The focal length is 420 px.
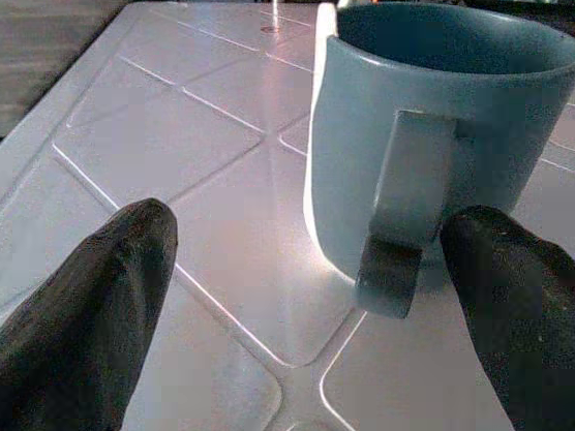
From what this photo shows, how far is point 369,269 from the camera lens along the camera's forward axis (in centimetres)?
10.3

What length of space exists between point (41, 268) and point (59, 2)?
44.2 cm

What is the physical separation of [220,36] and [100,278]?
402 millimetres

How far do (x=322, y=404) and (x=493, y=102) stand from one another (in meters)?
0.102

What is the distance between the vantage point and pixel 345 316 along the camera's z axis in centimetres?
16.1

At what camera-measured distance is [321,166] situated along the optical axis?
144 millimetres

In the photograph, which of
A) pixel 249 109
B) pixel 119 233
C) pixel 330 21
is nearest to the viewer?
pixel 119 233

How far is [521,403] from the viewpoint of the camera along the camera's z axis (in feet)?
0.243

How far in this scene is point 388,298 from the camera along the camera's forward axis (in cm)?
10.3

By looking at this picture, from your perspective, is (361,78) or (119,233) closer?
(119,233)

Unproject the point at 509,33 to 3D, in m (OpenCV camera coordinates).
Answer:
(0.082, -0.067, 0.153)

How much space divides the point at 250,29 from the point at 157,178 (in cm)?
27.9

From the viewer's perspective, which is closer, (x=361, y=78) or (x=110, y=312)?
(x=110, y=312)

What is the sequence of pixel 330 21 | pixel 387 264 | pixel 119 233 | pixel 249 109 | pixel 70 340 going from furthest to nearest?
pixel 249 109 > pixel 330 21 > pixel 387 264 > pixel 119 233 > pixel 70 340

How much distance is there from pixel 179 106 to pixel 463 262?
9.73 inches

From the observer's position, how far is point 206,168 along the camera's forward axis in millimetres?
234

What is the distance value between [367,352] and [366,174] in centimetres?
6.5

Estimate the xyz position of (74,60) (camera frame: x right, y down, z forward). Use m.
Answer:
(-0.189, -0.138, 0.362)

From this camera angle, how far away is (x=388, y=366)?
0.146 metres

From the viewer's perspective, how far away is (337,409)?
0.135 m

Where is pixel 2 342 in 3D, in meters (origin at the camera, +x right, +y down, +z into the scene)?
(-0.039, 0.017, 0.057)

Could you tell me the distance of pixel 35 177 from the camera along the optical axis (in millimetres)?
222

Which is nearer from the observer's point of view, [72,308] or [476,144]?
[72,308]
